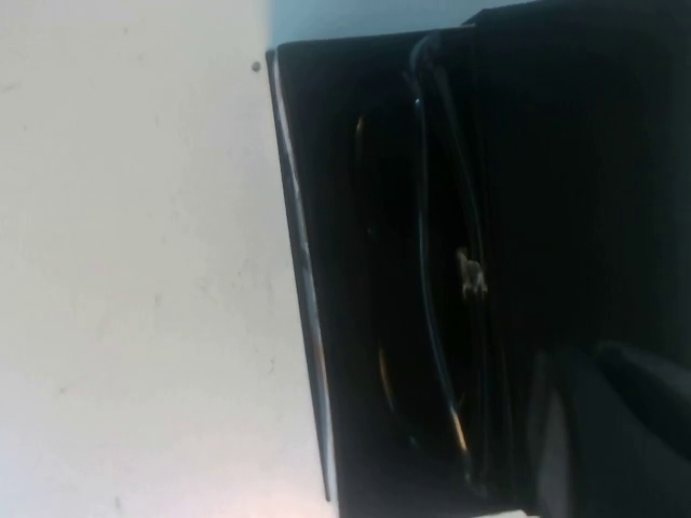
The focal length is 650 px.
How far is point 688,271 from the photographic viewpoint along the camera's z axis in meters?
0.203

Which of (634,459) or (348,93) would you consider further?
(348,93)

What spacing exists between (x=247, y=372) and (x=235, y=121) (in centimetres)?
9.2

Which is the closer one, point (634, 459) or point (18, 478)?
point (634, 459)

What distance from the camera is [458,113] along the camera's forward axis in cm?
21.6

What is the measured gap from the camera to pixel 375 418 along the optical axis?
8.78 inches

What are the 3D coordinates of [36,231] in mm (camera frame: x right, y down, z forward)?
(-107, -14, 229)

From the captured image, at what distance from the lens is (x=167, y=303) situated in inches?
9.37

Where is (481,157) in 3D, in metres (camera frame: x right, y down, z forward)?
(0.046, -0.039, 0.219)

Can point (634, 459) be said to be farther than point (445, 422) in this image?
No

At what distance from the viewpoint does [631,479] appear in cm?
7.5

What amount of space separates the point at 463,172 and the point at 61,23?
0.146 meters

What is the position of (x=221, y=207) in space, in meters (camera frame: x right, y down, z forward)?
(-0.044, -0.024, 0.236)

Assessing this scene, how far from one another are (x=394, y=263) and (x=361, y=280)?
0.013 m

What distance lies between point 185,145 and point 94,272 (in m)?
0.055

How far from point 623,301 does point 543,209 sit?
0.127 feet

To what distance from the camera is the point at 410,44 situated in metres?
0.214

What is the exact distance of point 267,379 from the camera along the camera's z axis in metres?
0.246

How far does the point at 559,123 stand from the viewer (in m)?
0.212

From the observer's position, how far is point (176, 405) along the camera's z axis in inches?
9.56

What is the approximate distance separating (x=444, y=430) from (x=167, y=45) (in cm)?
16.4
